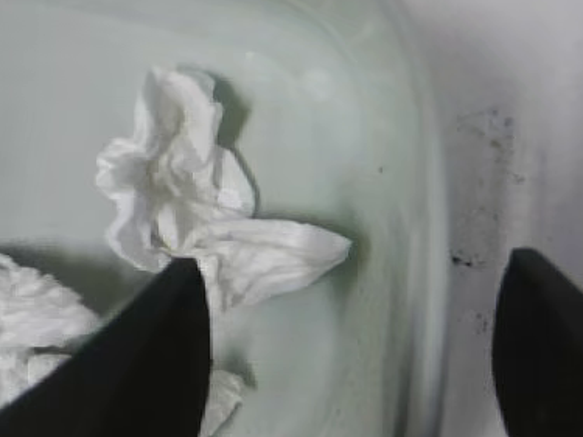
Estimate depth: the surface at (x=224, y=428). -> 19.2 cm
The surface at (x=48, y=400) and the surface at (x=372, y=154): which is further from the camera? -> The surface at (x=372, y=154)
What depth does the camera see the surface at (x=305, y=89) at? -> 17.4 cm
